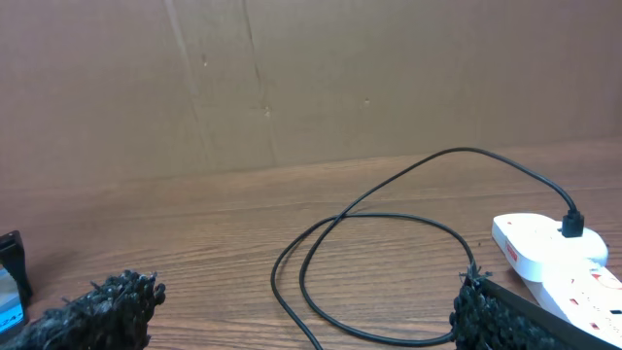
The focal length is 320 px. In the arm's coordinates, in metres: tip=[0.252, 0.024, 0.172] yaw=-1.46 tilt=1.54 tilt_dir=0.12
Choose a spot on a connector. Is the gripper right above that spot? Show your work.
Connector: at (573, 223)
Going straight down, the gripper lands: below the picture
Offset right in the picture: about 0.209 m
Offset up in the picture: about 0.151 m
Picture right, in the arm's axes = (cos(yaw), sin(yaw)) = (cos(-1.46), sin(-1.46)) = (0.111, -0.994)
Picture up, in the arm's axes = (-sin(yaw), cos(yaw)) = (0.994, 0.111)
Move = offset right * picture right + offset up * picture up = 0.209 * (0.111, -0.994) + 0.151 * (0.994, 0.111) = (0.173, -0.191) m
Goal = tip + move = (0.252, 0.024) + (0.173, -0.191) = (0.425, -0.167) m
Length of the move = sqrt(0.173^2 + (-0.191)^2) = 0.258 m
Lined up (within 0.02 m)? 0.258 >= 0.02, so no
